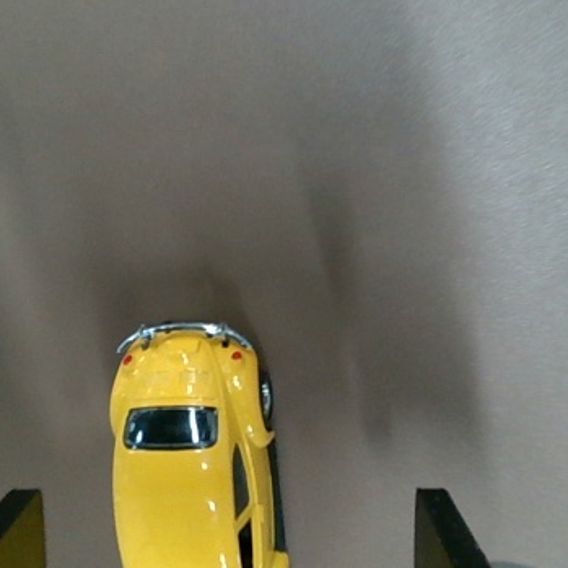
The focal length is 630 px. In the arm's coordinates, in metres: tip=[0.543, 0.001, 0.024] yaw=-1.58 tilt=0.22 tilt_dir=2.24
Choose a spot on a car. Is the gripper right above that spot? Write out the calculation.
Car: pixel (197, 508)
Spot straight below the gripper: (235, 488)
Gap right in the picture ≈ -0.010 m
Gap up in the picture ≈ -0.004 m
Picture right, in the arm's axes = (cos(yaw), sin(yaw)) = (cos(-1.58), sin(-1.58)) = (-0.009, -1.000)
Picture up, in the arm's axes = (-sin(yaw), cos(yaw)) = (1.000, -0.009)
Move = gap right × picture right + gap up × picture up = -0.010 × (-0.009, -1.000) + (-0.004) × (1.000, -0.009) = (-0.004, 0.010) m
New position = tip + move = (0.543, 0.001) + (-0.004, 0.010) = (0.539, 0.011) m
Length of the move = √((-0.004)² + 0.010²) = 0.011 m
Lined up (within 0.02 m)? 0.011 < 0.02, so yes
